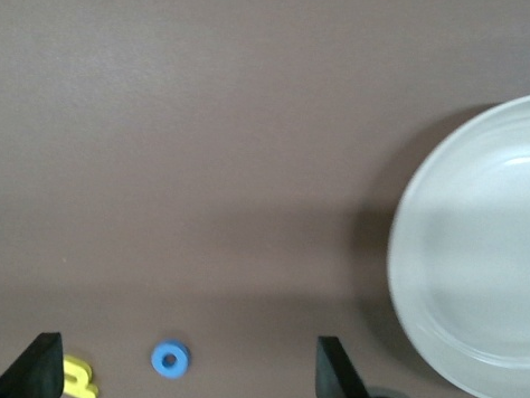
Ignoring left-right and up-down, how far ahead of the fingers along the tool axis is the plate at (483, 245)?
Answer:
117 millimeters
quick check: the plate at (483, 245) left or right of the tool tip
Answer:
right
